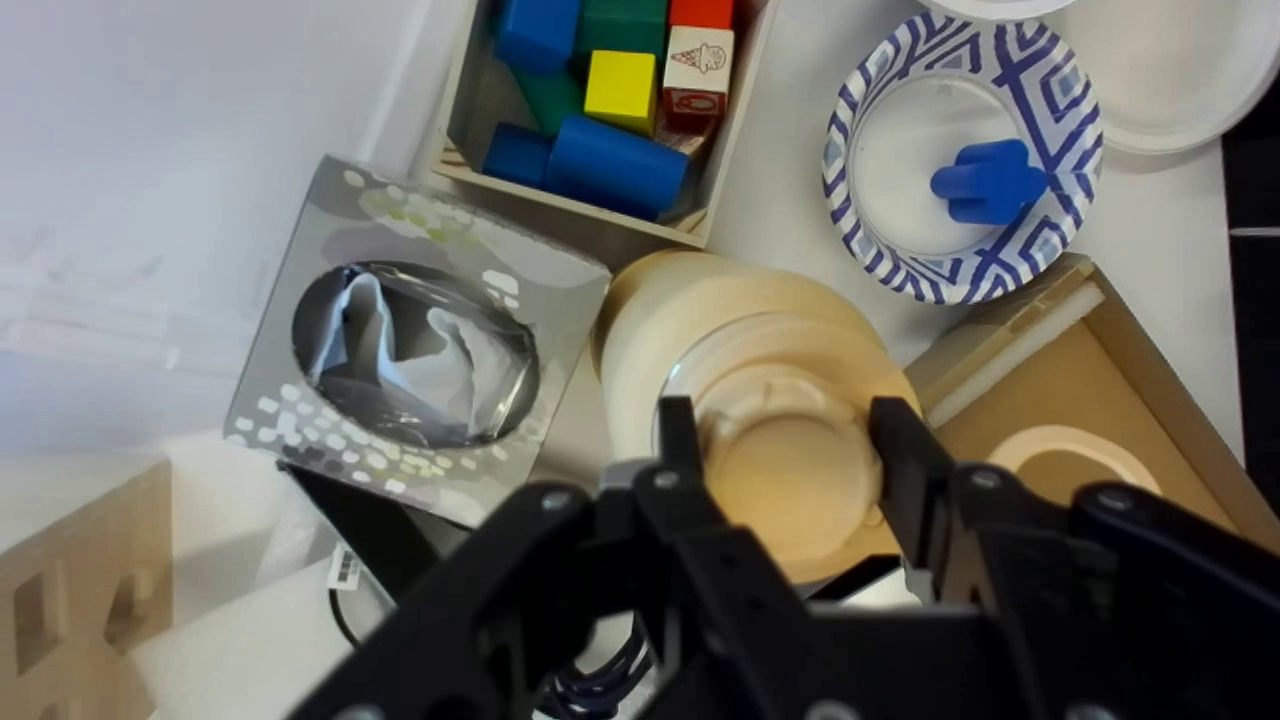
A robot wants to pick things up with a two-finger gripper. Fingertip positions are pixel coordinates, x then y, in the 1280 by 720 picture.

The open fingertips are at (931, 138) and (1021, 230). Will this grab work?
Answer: Yes

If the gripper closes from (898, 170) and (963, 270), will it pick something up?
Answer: No

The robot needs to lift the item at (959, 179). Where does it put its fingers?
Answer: [[925, 231], [1031, 138]]

